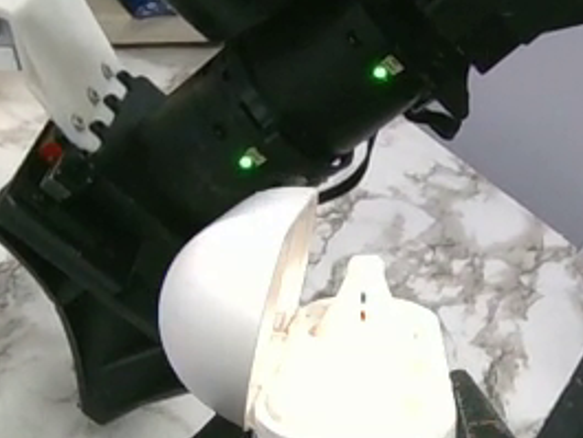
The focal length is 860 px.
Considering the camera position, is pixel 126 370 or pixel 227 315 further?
pixel 126 370

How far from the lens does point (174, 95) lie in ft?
1.052

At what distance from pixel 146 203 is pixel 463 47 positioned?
123 mm

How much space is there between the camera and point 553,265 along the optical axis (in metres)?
0.703

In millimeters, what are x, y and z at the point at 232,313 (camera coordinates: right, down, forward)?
(-8, 13, 119)

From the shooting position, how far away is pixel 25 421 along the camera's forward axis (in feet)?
1.285

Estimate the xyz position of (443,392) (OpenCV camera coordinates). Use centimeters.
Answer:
(1.9, 2.1, 10.4)

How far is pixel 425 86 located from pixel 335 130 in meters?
0.034

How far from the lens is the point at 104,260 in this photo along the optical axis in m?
0.310

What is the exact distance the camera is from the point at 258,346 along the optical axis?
0.116 meters

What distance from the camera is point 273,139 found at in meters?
0.296

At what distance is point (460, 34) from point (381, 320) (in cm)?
16.5

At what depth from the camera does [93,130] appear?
1.041 feet

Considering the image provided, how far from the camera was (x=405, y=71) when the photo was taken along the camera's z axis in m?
0.281

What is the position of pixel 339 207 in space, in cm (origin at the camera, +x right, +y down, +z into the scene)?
(3.7, -0.7, 63.3)

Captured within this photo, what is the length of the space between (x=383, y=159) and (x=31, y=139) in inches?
11.38

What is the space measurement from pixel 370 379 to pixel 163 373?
0.845 ft

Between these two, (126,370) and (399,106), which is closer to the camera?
(399,106)

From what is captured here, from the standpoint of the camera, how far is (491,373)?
0.555 metres

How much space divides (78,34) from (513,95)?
0.545m

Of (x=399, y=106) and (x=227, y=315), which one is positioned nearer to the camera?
(x=227, y=315)

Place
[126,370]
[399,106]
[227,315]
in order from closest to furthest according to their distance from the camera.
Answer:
[227,315] → [399,106] → [126,370]

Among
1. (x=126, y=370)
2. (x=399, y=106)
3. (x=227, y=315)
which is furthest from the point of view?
(x=126, y=370)
